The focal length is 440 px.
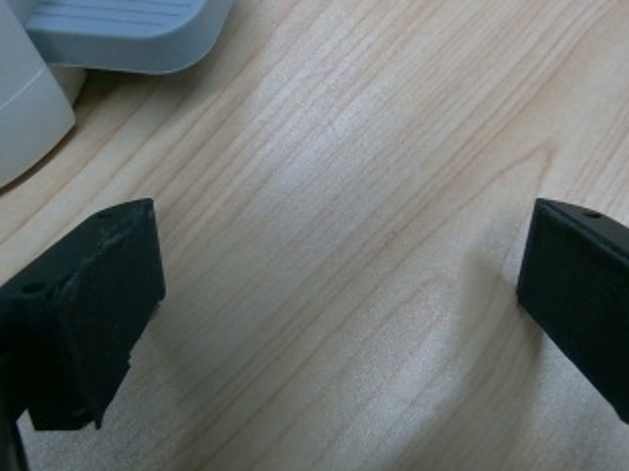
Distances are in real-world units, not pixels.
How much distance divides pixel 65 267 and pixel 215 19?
66mm

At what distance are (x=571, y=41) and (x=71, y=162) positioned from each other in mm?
150

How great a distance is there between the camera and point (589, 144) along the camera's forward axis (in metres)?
0.120

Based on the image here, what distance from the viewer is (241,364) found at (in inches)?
3.74

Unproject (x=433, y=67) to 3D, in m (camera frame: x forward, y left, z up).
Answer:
(0.130, -0.035, 0.050)

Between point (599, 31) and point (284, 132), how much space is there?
105 mm

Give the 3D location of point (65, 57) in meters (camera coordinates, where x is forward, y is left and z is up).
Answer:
(0.099, 0.057, 0.041)

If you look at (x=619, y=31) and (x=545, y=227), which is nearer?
(x=545, y=227)

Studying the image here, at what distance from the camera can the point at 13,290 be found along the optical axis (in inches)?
2.43

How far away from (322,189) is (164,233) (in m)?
0.041

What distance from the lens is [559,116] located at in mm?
124

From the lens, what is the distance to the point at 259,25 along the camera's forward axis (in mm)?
135

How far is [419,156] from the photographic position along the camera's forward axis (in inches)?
4.62

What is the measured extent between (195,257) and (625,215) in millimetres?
108

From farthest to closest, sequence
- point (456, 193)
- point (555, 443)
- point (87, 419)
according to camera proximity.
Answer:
point (456, 193) > point (555, 443) > point (87, 419)

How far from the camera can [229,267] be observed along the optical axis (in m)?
0.104

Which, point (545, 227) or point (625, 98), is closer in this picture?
point (545, 227)

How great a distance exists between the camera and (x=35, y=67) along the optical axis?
0.094 meters

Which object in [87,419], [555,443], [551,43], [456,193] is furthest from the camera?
[551,43]

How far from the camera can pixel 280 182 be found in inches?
4.46

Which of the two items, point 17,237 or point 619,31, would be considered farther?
point 619,31

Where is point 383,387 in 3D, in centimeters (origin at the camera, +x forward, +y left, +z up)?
(9.4, -1.5, -3.2)

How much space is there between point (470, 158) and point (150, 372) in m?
0.095
